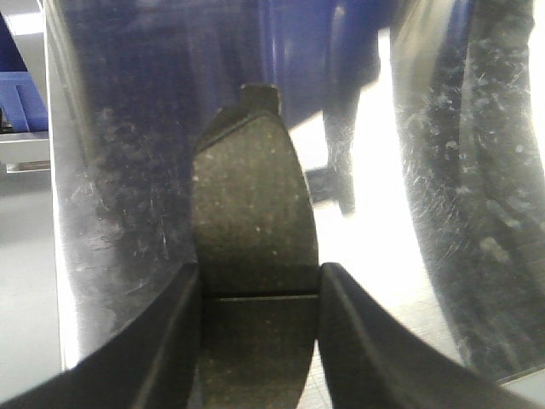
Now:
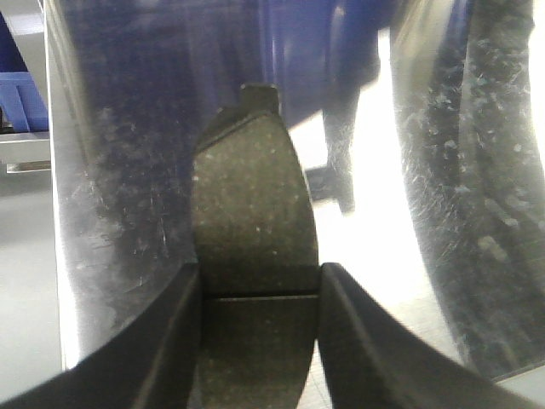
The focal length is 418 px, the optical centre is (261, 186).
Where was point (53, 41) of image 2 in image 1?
[52, 41]
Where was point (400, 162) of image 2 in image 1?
[401, 163]
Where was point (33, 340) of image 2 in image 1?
[33, 340]
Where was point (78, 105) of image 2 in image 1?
[78, 105]
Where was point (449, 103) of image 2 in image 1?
[450, 103]
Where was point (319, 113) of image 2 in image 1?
[320, 114]
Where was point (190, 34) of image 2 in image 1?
[190, 34]
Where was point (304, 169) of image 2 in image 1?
[304, 170]
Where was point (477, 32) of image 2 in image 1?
[478, 33]
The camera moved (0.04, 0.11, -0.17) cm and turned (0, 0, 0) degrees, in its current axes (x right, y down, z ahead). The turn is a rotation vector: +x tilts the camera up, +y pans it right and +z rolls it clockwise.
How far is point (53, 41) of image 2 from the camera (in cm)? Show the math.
In image 1: (52, 41)
Lens distortion: small
Corrected for the turn = (52, 41) rotated by (0, 0, 0) degrees = (52, 41)
Shift in x = 52 − 53 = -1 px, too small to triangulate
Depth by eye ≈ 37.6 cm
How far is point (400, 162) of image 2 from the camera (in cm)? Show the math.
In image 1: (401, 163)
Lens distortion: small
Corrected for the turn = (401, 163) rotated by (0, 0, 0) degrees = (401, 163)
Shift in x = 401 − 400 = 1 px, too small to triangulate
Depth by eye ≈ 34.9 cm
